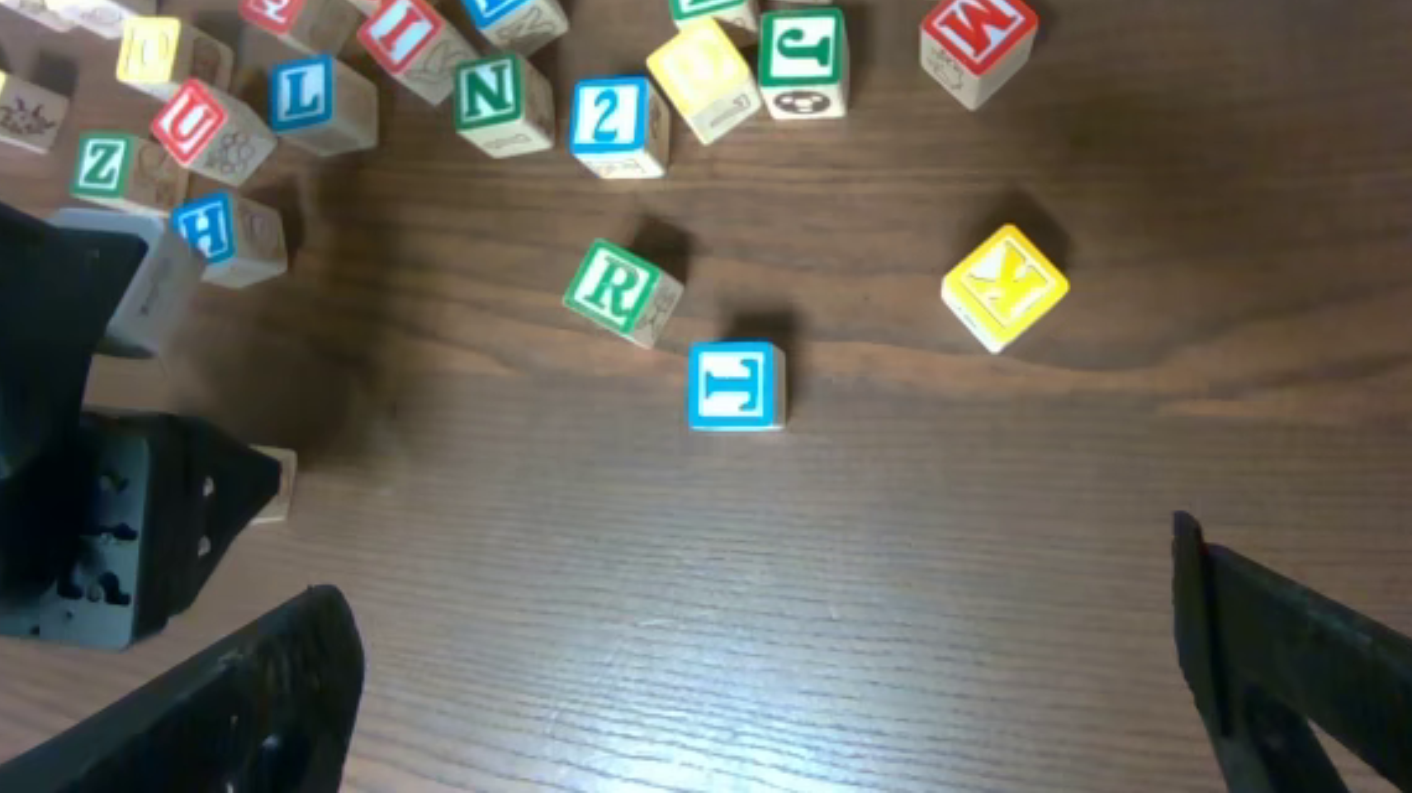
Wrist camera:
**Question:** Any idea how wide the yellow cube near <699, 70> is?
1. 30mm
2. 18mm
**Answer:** 1

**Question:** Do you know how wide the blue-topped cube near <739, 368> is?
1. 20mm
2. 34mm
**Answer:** 2

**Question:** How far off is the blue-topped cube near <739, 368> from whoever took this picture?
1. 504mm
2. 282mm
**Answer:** 2

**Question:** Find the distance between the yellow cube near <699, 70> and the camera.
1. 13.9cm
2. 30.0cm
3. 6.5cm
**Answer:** 2

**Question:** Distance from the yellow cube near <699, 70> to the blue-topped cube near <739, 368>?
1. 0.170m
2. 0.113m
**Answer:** 2

